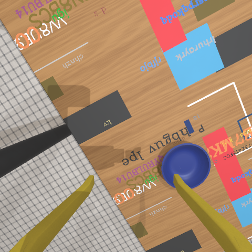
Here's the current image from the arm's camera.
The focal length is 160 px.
the bowl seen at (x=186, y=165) less than 70 millimeters from the end effector fingertips
Answer: nope
